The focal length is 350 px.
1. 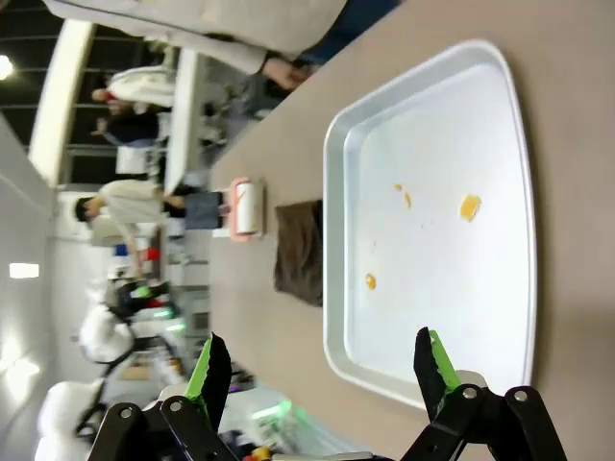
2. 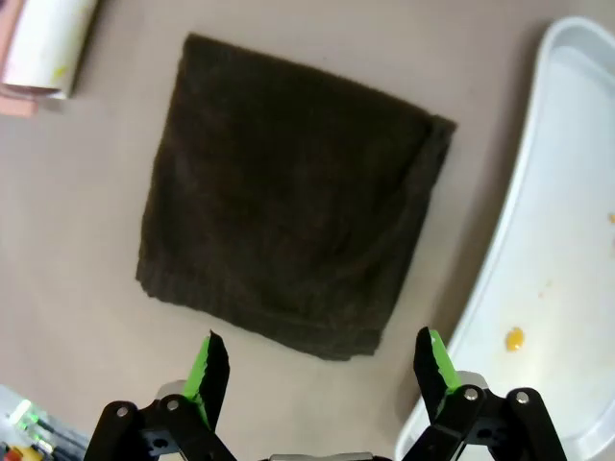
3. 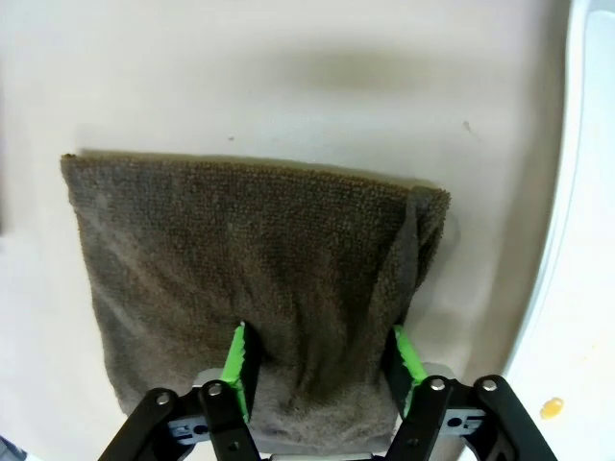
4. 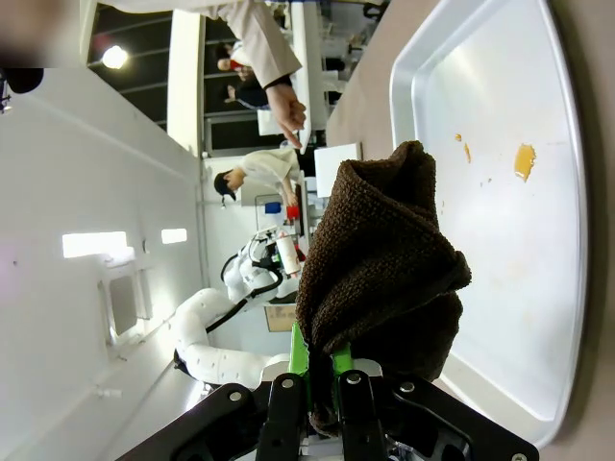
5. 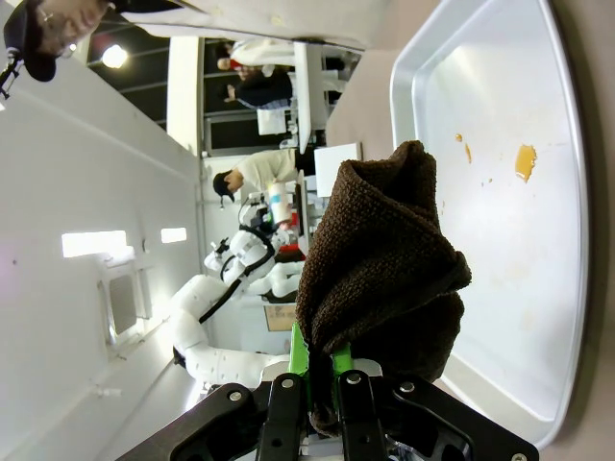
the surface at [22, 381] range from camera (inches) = 55.9
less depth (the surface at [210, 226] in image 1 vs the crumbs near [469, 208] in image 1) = crumbs near [469, 208] in image 1
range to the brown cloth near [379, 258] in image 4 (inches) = 4.5
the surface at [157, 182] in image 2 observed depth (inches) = 7.8
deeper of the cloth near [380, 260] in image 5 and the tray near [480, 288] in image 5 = tray
